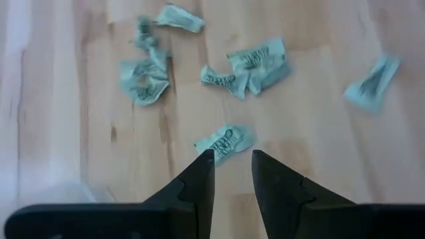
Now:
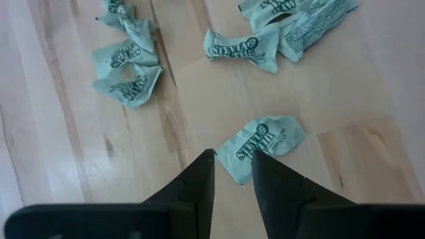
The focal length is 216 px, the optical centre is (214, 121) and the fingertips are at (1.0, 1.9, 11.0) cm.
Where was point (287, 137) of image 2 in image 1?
[244, 141]
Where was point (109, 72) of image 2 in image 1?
[130, 78]
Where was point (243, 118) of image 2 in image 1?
[217, 124]
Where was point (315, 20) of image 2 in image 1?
[269, 73]
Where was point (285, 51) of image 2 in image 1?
[251, 87]
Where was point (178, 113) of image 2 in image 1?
[174, 114]
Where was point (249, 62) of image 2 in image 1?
[227, 90]
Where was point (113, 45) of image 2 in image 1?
[137, 60]
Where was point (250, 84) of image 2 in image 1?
[226, 103]
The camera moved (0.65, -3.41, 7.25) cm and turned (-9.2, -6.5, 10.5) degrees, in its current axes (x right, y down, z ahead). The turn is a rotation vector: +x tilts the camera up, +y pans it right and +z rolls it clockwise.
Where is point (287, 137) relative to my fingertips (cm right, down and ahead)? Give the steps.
Match in image 1: (244, 141)
Lens distortion: small
With the camera's turn undone = (244, 141) rotated by (9.2, 6.5, -10.5) degrees = (269, 98)
Disparity in y = 98 - 137 = -39 px
Pixels from centre = 98 - 121 = -23 px
Depth = (focal length * move down - pixels from centre * move ahead) / disparity = (216 * (-3.41) - (-23) * 7.25) / (-39) = (-736.56 - (-166.75)) / (-39) = -569.81 / (-39) = 14.6 cm
Right of the camera = (x - centre x) * depth / focal length = (287 - 214) * 14.6 / 216 = 4.9 cm
Down from the camera = (y - centre y) * depth / focal length = (137 - 121) * 14.6 / 216 = 1.1 cm
Offset = (right, down, depth) - fingertips = (4.9, 1.1, 14.6) - (1.0, 1.9, 11.0) = (3.9, -0.8, 3.6) cm
Would closing now pinch that exact spot? no
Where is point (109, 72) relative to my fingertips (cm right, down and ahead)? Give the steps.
Match in image 1: (130, 78)
Lens distortion: small
With the camera's turn undone = (130, 78) rotated by (9.2, 6.5, -10.5) degrees = (145, 57)
Disparity in x = 145 - 109 = 36 px
Pixels from centre = 145 - 214 = -69 px
Depth = (focal length * move right - pixels from centre * move ahead) / disparity = (216 * 0.65 - (-69) * 7.25) / 36 = (140.4 - (-500.25)) / 36 = 640.65 / 36 = 17.8 cm
Right of the camera = (x - centre x) * depth / focal length = (109 - 214) * 17.8 / 216 = -8.7 cm
Down from the camera = (y - centre y) * depth / focal length = (72 - 121) * 17.8 / 216 = -4.0 cm
Offset = (right, down, depth) - fingertips = (-8.7, -4.0, 17.8) - (1.0, 1.9, 11.0) = (-9.7, -5.9, 6.8) cm
Would closing now pinch that exact spot? no
